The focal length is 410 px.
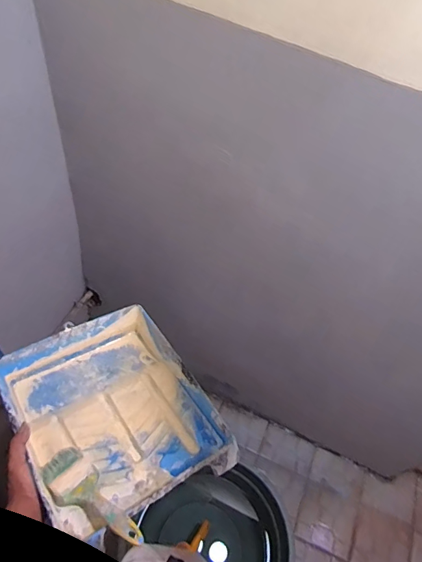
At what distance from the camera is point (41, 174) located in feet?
3.38

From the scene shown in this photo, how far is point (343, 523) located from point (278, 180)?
1.26 metres

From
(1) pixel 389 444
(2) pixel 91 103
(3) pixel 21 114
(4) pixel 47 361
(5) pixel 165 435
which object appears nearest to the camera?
(5) pixel 165 435

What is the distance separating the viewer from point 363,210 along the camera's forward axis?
48.87 inches

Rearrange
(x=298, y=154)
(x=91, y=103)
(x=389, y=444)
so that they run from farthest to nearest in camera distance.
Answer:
(x=389, y=444)
(x=298, y=154)
(x=91, y=103)

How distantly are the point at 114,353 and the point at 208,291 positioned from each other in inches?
23.91

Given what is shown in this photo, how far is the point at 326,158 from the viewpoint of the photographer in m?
1.19

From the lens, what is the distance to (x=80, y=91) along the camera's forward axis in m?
0.97

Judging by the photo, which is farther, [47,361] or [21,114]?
[21,114]

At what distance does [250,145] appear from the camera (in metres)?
1.19

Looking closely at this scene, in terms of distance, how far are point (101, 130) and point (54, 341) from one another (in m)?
0.59

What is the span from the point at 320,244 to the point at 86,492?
971mm

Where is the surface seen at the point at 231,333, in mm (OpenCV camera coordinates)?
(73, 187, 1466)

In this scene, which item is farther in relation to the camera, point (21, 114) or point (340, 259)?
point (340, 259)

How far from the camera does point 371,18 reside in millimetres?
583

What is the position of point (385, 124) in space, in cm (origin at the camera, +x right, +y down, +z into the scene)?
(47.6, -42.6, 111.6)

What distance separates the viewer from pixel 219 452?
0.67 metres

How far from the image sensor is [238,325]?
144.8 centimetres

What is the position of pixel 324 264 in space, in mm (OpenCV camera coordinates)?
(363, -53, 1316)

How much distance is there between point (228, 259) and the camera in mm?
1352

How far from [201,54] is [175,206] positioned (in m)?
0.42

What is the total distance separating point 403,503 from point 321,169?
121.5cm

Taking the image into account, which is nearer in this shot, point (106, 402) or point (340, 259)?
point (106, 402)
